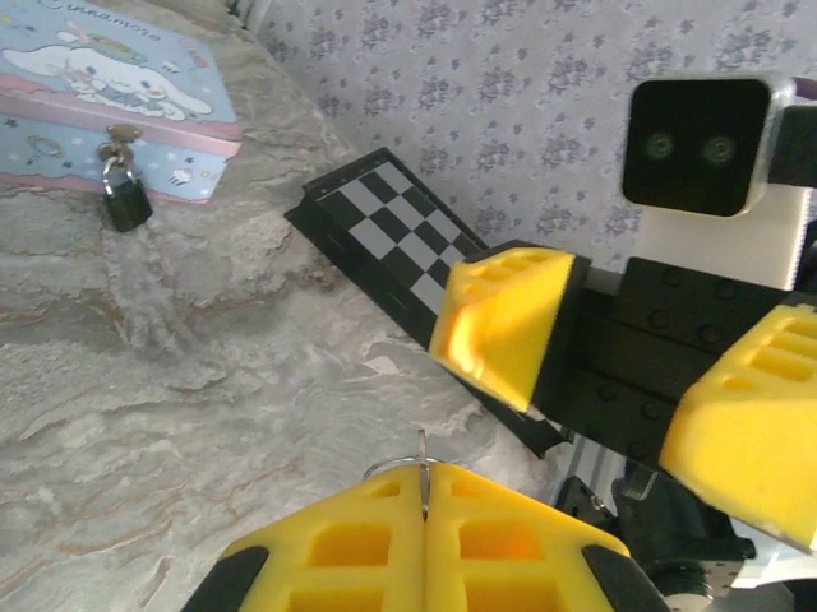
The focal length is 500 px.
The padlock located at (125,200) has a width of 0.030 m.
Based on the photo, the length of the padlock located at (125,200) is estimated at 0.050 m.
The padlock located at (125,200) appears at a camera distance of 0.360 m.
